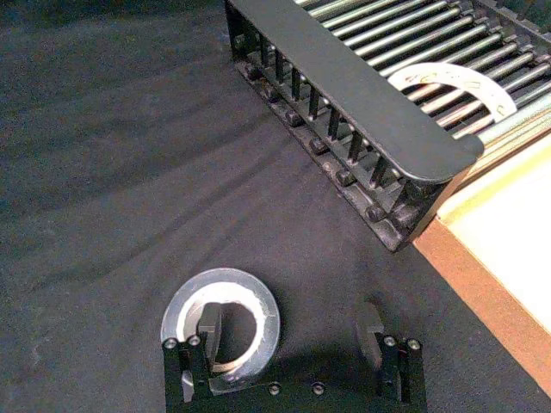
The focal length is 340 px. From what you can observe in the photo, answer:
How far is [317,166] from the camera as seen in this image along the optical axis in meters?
0.243

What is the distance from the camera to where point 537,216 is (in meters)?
0.213

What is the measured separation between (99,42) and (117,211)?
20.6cm

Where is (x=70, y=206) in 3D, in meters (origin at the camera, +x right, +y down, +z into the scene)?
(-0.146, -0.004, 0.236)

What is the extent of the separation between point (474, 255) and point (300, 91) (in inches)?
6.49

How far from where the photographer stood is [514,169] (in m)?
0.203

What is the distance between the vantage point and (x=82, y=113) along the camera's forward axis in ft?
0.929

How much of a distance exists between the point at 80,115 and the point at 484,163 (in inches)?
11.74

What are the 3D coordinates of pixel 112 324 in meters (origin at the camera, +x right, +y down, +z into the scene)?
(-0.095, 0.065, 0.194)

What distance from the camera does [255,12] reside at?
194 mm

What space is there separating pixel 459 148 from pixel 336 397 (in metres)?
0.105

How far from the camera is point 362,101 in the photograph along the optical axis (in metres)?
0.153

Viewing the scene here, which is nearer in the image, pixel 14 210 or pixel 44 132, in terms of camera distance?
pixel 14 210

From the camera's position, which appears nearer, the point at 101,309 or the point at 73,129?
the point at 101,309

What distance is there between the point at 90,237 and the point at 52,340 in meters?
0.065

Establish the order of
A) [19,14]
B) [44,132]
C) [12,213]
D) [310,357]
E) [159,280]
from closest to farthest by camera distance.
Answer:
[310,357] → [159,280] → [12,213] → [44,132] → [19,14]

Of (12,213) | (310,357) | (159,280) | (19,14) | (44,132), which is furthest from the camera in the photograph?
(19,14)

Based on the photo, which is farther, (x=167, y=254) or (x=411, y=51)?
(x=411, y=51)

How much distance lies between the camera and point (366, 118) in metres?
0.148

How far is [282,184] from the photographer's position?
237 mm

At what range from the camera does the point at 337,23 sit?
30.7cm

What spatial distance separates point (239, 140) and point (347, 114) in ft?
0.407

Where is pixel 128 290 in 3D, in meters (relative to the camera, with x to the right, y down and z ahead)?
(-0.090, 0.048, 0.204)
